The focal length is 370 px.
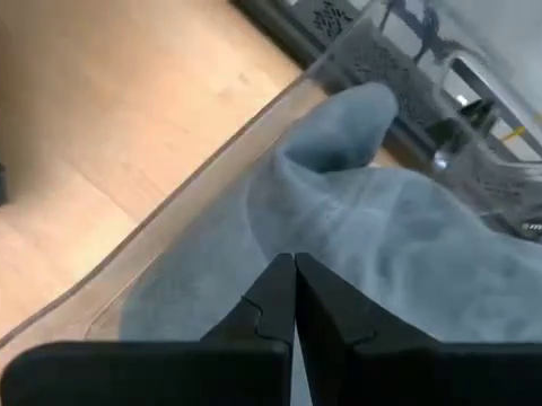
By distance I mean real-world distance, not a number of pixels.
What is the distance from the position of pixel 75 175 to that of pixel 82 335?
0.092 metres

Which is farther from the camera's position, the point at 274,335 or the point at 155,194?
the point at 155,194

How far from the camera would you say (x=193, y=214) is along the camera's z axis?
0.747 ft

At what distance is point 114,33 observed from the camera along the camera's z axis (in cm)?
23.5

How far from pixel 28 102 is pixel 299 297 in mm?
213

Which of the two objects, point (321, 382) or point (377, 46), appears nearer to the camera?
point (321, 382)

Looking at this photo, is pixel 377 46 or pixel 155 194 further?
pixel 377 46

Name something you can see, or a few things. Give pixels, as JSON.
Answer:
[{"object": "grey cap", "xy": [388, 244]}]

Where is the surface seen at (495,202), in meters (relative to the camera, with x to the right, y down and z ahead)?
(0.174, 0.000, 0.291)

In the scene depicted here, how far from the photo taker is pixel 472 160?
0.939 feet

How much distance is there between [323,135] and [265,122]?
0.044 metres

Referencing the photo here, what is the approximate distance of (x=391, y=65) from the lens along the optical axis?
0.903 ft

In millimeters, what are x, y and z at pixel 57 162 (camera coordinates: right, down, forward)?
(-126, -24, 209)

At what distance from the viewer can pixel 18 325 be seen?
0.617 ft

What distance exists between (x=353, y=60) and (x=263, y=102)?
75mm

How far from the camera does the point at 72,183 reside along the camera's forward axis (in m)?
0.210

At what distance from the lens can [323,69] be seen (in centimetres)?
26.9

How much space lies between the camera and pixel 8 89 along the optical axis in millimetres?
209
